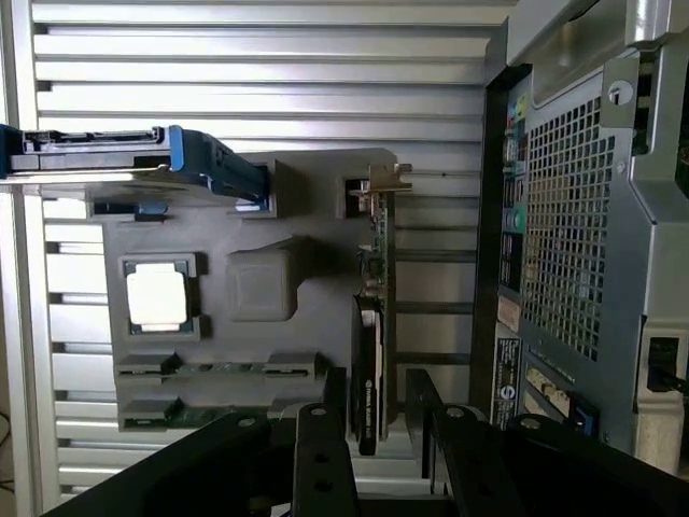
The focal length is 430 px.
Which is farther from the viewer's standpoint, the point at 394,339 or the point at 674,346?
the point at 394,339

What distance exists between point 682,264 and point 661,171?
36 mm

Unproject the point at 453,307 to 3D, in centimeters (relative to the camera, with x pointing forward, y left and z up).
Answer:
(31.9, -8.3, -3.3)

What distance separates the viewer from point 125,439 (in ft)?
1.117

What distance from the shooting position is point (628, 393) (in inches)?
5.99

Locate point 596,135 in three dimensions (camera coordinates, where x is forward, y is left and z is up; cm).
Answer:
(17.9, -10.8, 5.5)

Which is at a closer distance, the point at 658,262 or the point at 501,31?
the point at 658,262

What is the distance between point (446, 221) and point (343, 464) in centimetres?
25.2

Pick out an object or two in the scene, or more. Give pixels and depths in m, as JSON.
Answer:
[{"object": "case wall", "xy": [582, 215], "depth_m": 0.187}, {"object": "gpu", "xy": [371, 311], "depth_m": 0.241}]

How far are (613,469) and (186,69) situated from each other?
339mm

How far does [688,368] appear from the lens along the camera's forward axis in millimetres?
148

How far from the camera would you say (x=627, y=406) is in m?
0.153

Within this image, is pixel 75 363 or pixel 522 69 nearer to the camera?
pixel 522 69

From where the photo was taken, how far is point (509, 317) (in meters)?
0.275

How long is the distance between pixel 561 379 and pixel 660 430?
0.058 metres

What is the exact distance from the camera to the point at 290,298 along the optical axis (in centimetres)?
17.6

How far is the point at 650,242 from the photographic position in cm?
14.2

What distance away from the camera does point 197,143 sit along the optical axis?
0.156 m
